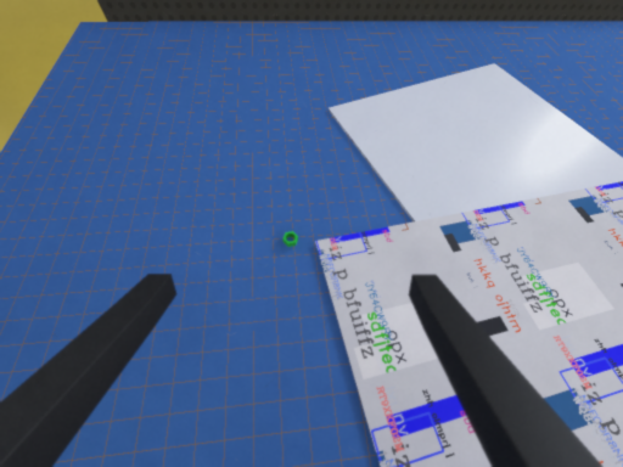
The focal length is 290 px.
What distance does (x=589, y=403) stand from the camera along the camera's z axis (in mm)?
162

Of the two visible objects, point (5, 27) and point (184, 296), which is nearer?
point (184, 296)

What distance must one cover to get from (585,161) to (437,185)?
15.0 cm

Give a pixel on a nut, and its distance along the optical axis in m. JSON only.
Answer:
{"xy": [290, 235], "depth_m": 0.210}

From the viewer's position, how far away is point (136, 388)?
0.159 meters

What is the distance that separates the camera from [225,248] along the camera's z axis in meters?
0.205

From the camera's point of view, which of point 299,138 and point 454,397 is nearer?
point 454,397

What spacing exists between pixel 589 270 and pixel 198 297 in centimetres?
27.2

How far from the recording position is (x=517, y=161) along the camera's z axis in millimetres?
260

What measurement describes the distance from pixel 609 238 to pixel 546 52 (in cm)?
28.5

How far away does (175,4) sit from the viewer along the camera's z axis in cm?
42.6

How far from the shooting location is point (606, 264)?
0.209m

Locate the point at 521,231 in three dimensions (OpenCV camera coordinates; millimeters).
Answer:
(160, -1, 220)

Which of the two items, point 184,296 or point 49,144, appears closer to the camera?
point 184,296

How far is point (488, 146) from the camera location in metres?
0.268

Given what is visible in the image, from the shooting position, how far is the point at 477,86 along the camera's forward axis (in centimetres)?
31.6

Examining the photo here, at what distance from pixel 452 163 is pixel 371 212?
93mm

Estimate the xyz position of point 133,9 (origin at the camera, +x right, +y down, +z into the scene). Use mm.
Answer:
(-263, -331, 425)
